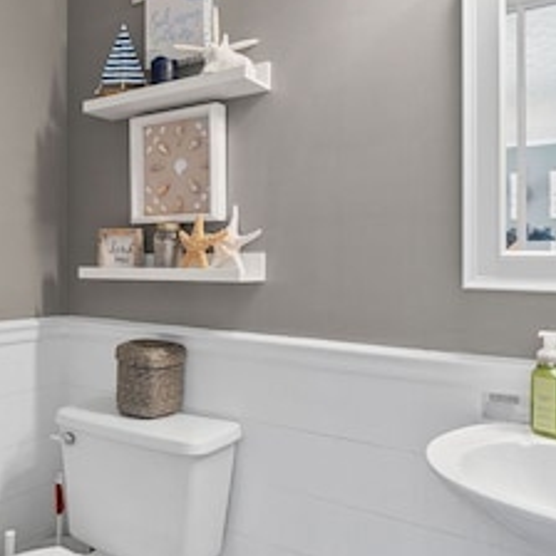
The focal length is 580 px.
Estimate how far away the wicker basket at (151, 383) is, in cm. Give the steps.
Edge pixels: (150, 337), (150, 420)
Actual size ≈ 22.8 cm
Apparent size = 420 − 337 = 83 px
Depth = focal length × actual size ÷ apparent size = 580 × 22.8 ÷ 83 = 159.3 cm
